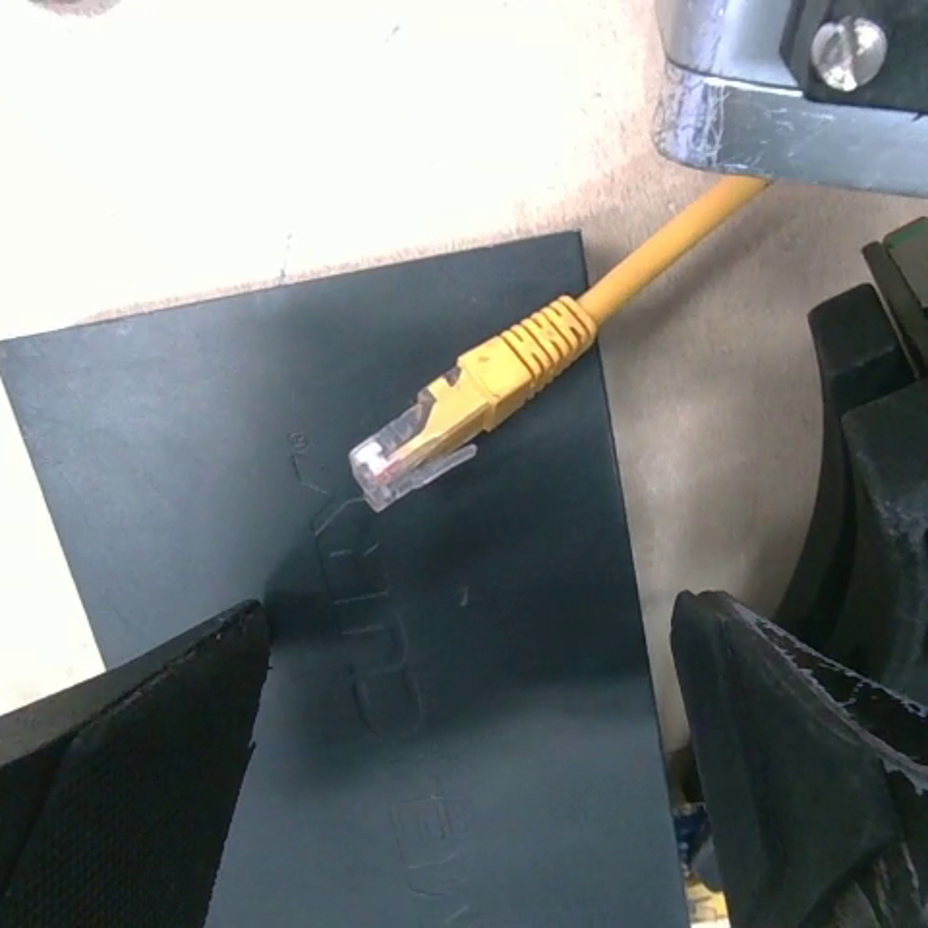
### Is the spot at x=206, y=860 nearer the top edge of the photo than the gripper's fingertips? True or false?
false

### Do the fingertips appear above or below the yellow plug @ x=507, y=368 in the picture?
below

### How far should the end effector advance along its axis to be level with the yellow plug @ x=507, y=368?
approx. 0.7 inches

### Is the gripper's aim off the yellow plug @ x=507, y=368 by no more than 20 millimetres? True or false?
false

